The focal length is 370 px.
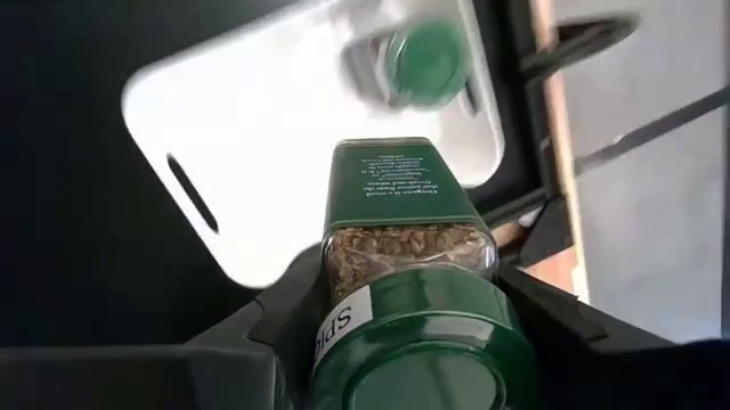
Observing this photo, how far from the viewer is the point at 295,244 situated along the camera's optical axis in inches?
10.11

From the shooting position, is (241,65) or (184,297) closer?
(241,65)

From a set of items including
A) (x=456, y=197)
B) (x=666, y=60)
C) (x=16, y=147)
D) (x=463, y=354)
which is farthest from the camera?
(x=666, y=60)

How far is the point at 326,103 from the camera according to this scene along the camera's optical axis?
28.7 centimetres

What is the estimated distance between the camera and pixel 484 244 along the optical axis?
3.32 inches

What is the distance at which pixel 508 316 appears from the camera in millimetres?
67

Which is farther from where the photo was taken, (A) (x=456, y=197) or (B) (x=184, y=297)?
(B) (x=184, y=297)

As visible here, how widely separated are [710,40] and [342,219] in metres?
1.877

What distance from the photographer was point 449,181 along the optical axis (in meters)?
0.107

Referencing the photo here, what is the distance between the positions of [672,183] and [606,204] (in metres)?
0.331

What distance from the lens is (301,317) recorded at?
7.6 centimetres

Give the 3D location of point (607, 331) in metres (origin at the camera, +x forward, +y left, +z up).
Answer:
(0.062, -0.040, -0.021)

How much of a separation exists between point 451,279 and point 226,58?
254 millimetres

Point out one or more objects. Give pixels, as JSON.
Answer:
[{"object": "green-topped jar", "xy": [405, 262]}]

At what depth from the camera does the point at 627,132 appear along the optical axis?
1403mm

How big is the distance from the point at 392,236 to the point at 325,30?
9.13 inches

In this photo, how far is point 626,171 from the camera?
147.2 cm

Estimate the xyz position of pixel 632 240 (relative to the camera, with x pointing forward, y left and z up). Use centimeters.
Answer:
(161.9, -116.1, -14.8)
